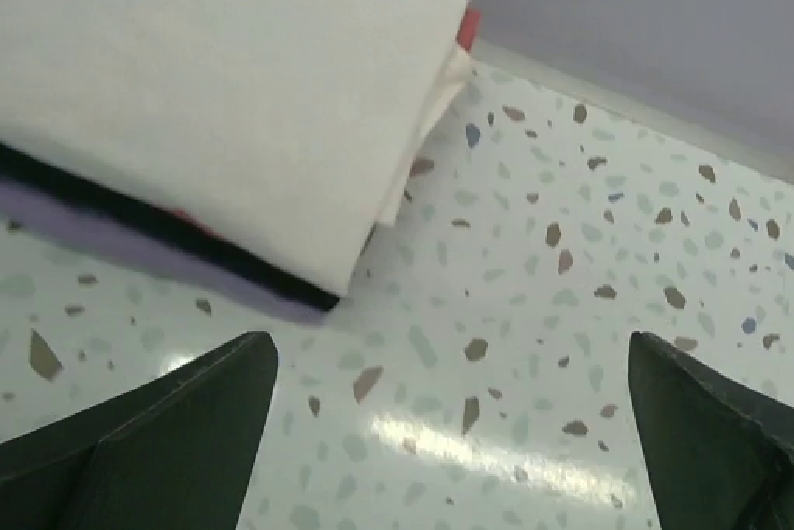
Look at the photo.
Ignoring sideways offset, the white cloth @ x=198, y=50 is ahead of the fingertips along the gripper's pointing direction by 23 cm.
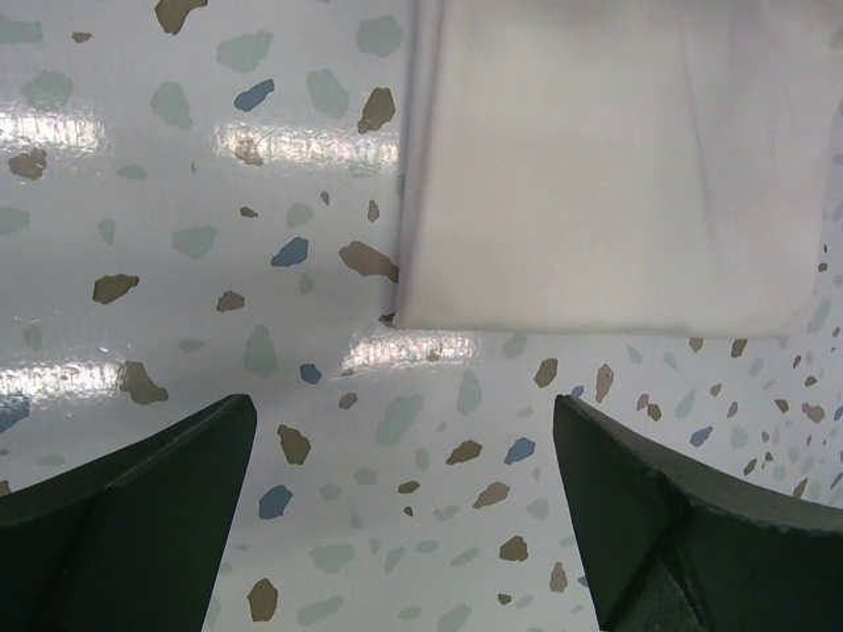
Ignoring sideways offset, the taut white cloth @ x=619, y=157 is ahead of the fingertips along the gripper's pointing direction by 15 cm.
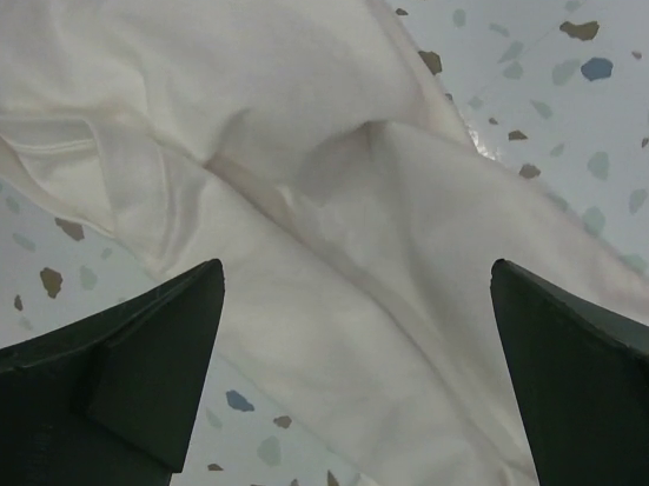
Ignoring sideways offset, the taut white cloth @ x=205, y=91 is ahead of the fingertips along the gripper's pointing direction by 10 cm.
